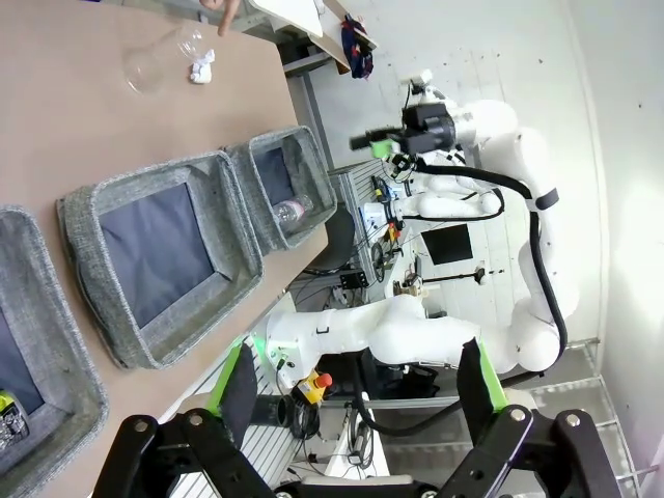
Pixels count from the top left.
From where the camera is, is the surface at 388,217 the more distant one compared to the surface at 63,363? Answer yes or no.
=> yes
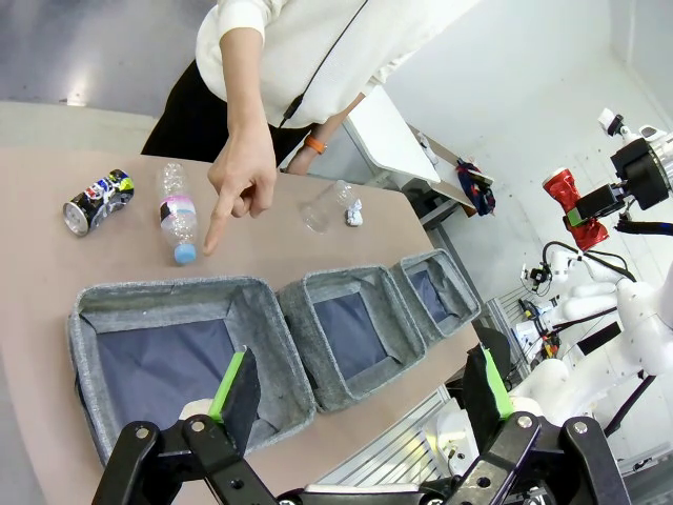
From where the camera is, is the surface at 25,133 the more distant one compared to the surface at 126,257? Answer yes or no.
=> yes
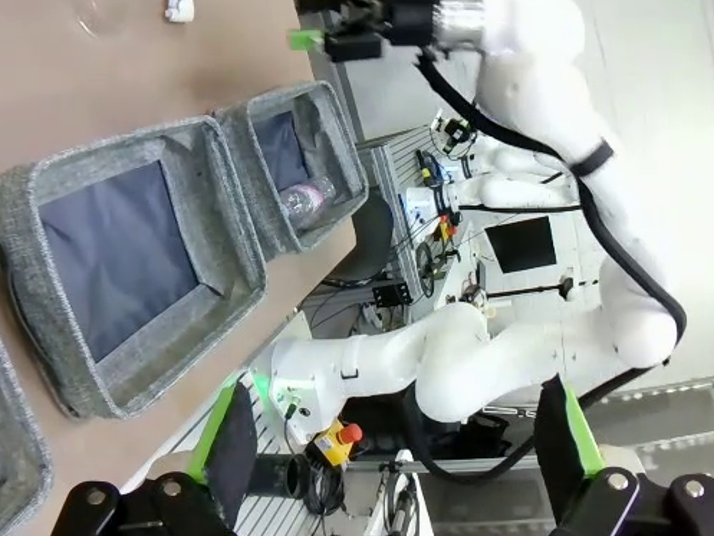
From where the camera is, is the surface at 94,394 the more distant one compared to the surface at 625,115? Answer yes or no.
=> no
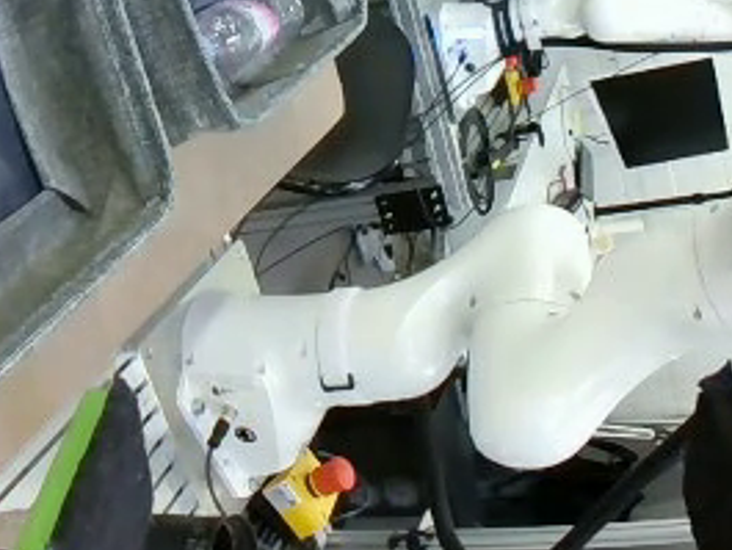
From where the camera is, is the surface at 354,418 the more distant one compared to the surface at 316,95? Answer yes or no.
=> yes
